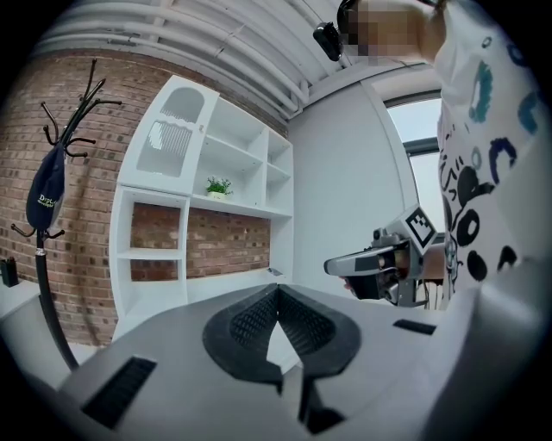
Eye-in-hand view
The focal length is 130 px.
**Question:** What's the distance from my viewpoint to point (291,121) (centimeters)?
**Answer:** Its depth is about 154.8 centimeters.

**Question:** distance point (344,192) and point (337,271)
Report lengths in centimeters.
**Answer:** That's roughly 102.8 centimeters.

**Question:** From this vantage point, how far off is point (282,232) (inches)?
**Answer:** About 40.6 inches.

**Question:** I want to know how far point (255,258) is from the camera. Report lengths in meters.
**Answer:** It's about 1.080 meters away.

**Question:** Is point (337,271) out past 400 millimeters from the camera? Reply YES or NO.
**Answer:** NO.

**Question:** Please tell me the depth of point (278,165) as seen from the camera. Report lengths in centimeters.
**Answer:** I'd estimate 112.6 centimeters.

